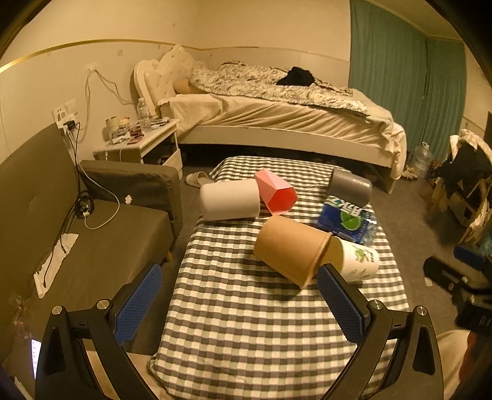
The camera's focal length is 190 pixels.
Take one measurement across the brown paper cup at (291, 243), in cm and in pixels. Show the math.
Actual size ≈ 7.2 cm
Edges: (281, 273), (299, 222)
Size in the image = √((299 − 281)² + (273 − 222)²) = 54 px
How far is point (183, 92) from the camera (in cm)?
134.5
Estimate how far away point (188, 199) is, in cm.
119.6
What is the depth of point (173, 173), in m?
0.66
